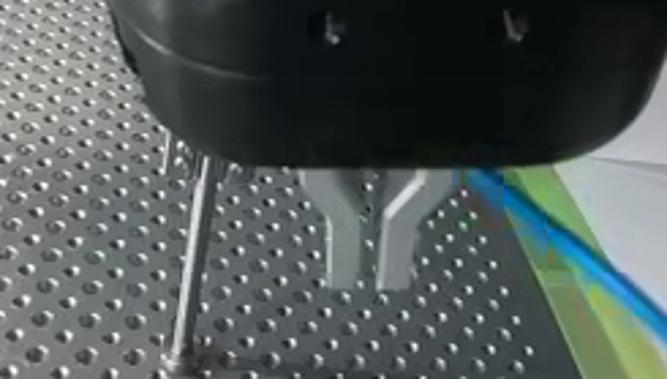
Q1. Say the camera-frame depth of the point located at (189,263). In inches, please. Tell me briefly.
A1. Estimated at 12.6 in.

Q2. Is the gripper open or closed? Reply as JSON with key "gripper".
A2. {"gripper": "open"}

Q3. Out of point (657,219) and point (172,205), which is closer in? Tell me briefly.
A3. Should be point (172,205).

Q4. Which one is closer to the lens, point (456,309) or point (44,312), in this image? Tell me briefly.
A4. Point (44,312) is in front.

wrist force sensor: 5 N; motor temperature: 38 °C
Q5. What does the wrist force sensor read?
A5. The wrist force sensor reads 5 N.

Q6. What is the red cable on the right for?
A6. The cable on the right is blue, not red, and the photo doesn't show what it's for.

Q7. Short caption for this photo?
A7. Robot gripper above a perforated metal surface

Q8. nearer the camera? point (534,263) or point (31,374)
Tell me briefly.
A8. It's point (31,374).

